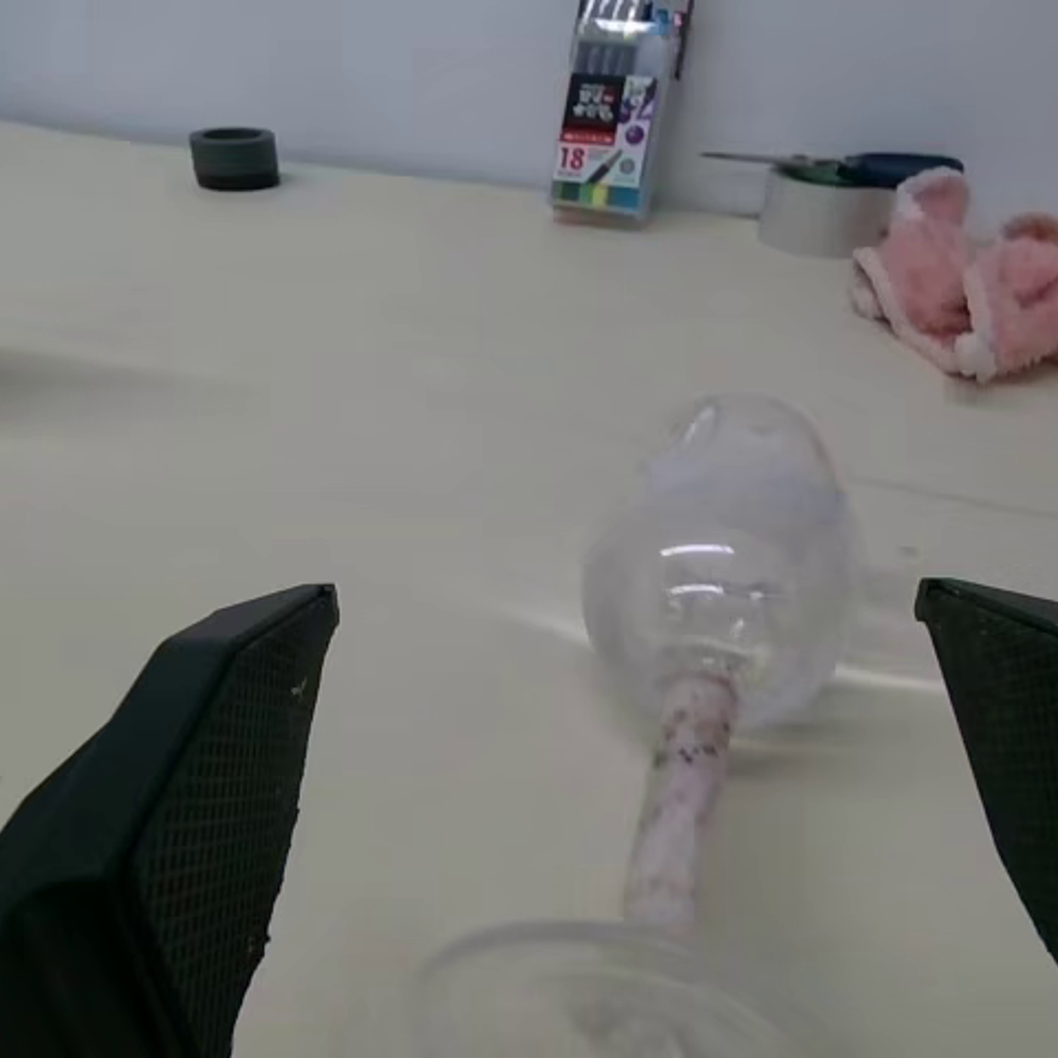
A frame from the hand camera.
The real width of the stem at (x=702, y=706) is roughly 1.3 centimeters.
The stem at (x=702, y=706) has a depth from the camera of 19.4 centimeters.
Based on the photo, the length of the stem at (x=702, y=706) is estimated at 5.5 centimeters.
